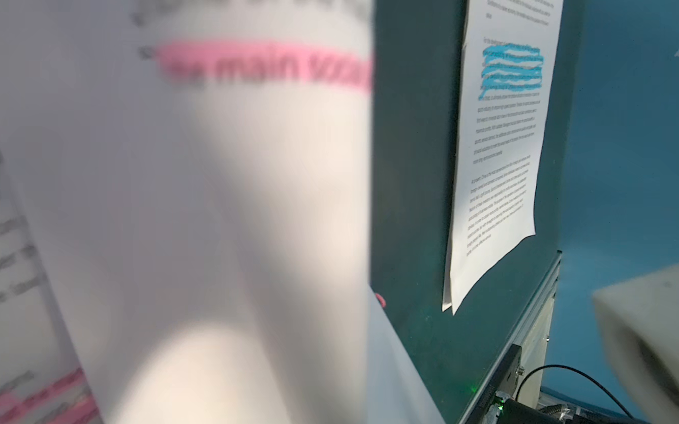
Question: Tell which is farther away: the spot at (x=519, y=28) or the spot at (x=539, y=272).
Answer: the spot at (x=539, y=272)

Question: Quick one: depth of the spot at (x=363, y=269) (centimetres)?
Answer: about 16.8 cm

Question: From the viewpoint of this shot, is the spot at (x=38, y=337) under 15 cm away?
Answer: yes

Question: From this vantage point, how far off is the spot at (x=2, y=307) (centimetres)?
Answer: about 6.2 cm

